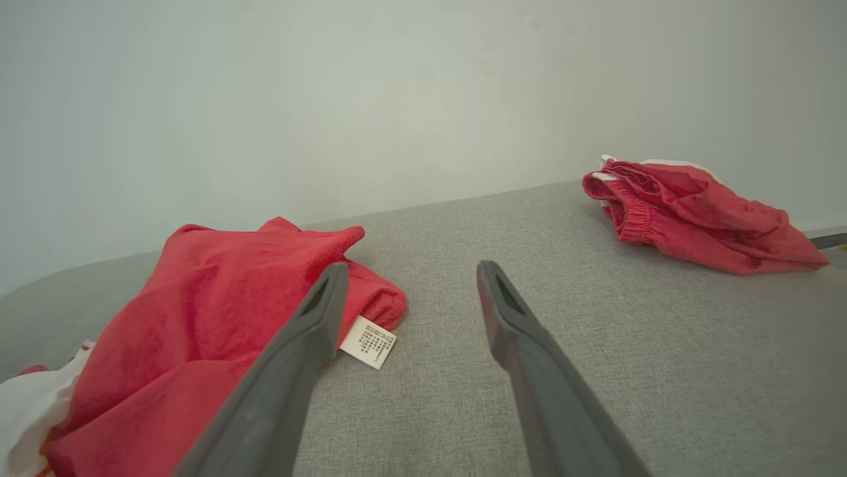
Q1. I'd like to know the width of the label. (in inches) Number only.
A1. 1.2

